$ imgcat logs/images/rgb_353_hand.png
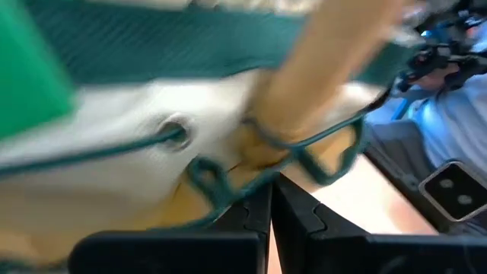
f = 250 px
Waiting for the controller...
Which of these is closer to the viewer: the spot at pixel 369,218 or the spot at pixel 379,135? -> The spot at pixel 369,218.
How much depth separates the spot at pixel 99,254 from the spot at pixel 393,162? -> 25.8 cm.
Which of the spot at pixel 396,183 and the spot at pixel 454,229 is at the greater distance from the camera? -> The spot at pixel 396,183.
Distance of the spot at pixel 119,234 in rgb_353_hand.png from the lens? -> 3.5 cm.
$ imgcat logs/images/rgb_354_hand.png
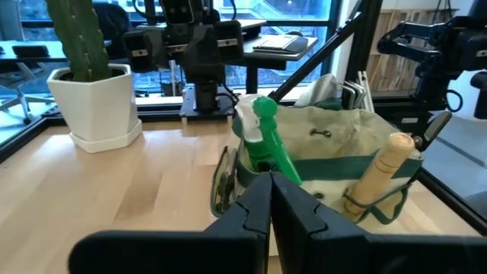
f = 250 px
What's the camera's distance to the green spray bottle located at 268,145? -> 19.7 cm.
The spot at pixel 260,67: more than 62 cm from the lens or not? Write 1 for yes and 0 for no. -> 1
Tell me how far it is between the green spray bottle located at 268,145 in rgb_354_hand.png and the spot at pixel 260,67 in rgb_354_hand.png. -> 88.0 cm.
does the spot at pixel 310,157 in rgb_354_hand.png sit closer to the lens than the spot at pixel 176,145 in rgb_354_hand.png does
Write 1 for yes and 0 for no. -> 1
